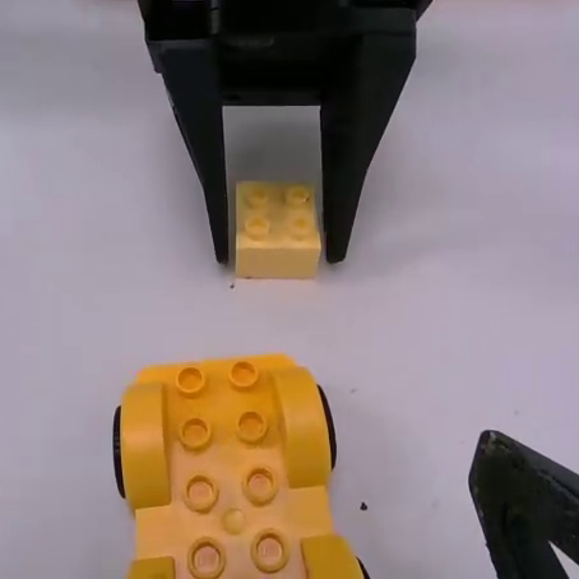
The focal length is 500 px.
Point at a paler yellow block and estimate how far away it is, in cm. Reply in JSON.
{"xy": [277, 221], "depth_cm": 19.3}
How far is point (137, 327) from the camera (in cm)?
18.7
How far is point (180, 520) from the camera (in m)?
0.13
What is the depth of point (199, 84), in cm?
16.6
